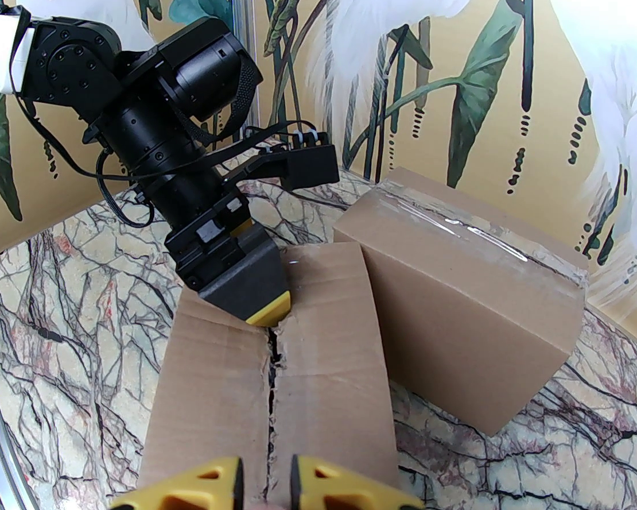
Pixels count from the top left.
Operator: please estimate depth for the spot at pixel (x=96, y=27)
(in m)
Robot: 0.182
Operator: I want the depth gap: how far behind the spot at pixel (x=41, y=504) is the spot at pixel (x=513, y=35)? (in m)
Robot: 0.181
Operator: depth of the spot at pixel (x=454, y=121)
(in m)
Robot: 0.563
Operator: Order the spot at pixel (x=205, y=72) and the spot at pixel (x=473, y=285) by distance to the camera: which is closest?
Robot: spot at pixel (x=205, y=72)
